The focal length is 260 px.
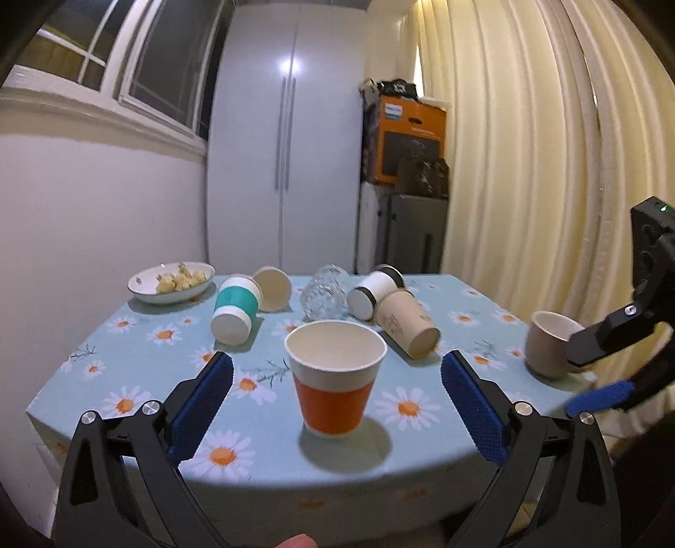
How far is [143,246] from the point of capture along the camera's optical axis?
0.834 metres

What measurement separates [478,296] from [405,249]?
78.4 centimetres

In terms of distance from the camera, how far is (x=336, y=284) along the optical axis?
16.46 inches

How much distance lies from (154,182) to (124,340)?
89.5 centimetres

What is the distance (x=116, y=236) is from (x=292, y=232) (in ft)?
3.767

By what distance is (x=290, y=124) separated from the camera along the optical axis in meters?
1.436

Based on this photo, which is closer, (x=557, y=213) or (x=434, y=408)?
(x=434, y=408)

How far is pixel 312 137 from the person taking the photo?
4.898ft

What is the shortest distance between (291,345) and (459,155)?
1372 mm

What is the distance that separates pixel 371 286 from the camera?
0.424 meters

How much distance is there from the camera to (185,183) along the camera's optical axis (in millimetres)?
1198

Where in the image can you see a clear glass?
[324,292]

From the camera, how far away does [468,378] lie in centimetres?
8.6

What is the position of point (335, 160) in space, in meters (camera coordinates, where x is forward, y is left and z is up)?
(1.569, 0.021, 0.790)

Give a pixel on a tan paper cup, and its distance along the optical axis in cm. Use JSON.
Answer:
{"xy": [407, 321], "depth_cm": 32.8}

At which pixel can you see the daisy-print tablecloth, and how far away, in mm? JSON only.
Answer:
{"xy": [422, 437], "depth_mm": 203}

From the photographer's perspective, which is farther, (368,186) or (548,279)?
(368,186)

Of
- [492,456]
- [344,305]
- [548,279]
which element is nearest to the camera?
[492,456]

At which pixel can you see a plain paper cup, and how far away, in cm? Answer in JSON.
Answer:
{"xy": [273, 289], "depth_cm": 43.1}

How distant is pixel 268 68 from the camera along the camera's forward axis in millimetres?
1260

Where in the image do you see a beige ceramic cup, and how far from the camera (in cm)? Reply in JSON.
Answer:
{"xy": [548, 347], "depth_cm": 24.8}

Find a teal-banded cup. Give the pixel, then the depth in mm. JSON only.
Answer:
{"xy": [236, 310], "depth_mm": 321}

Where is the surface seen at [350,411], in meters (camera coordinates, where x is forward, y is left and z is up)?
(0.188, -0.009, -0.102)
